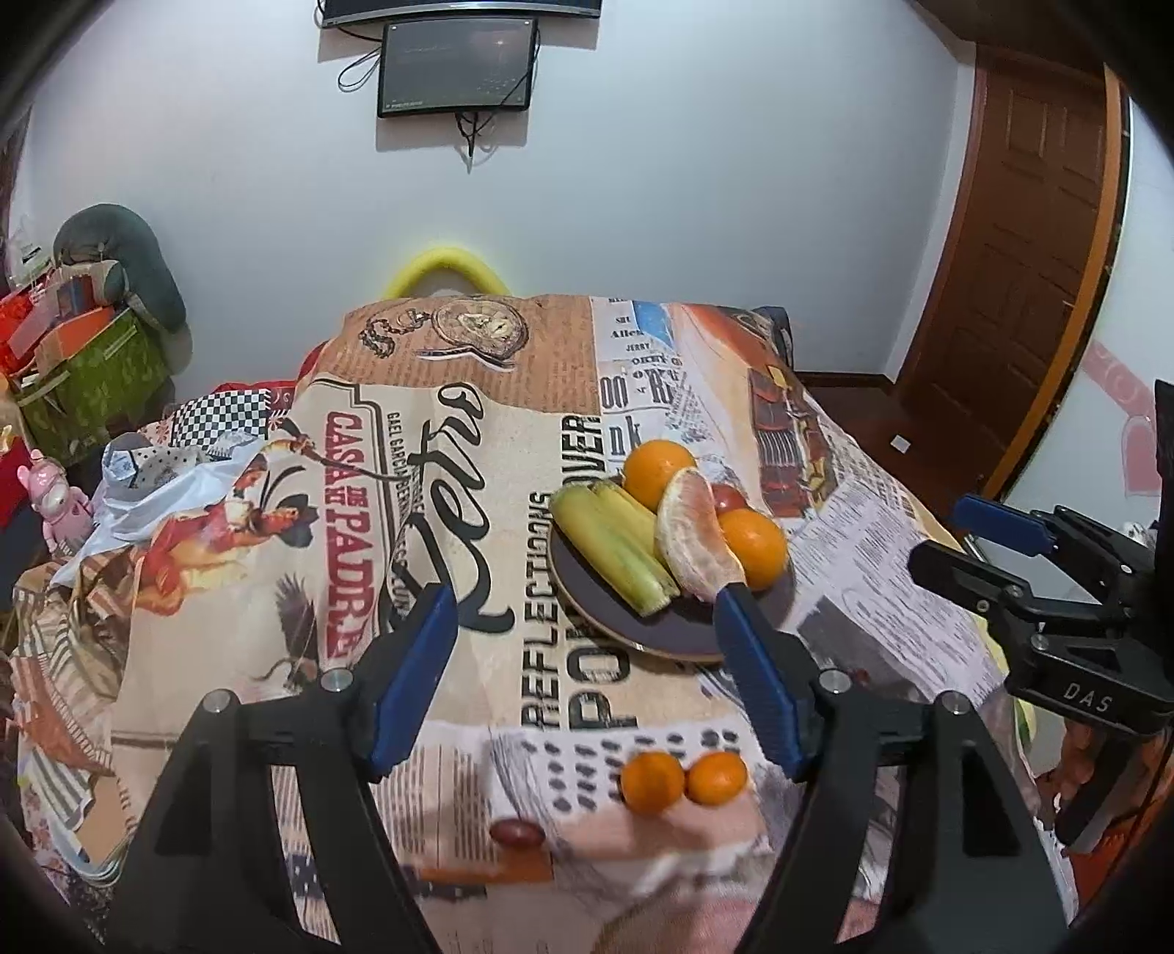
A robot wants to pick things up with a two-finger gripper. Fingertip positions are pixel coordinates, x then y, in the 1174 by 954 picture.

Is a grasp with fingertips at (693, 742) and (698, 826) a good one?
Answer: Yes

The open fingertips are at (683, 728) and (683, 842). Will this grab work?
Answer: Yes

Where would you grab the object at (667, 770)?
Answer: [[678, 744], [684, 826]]

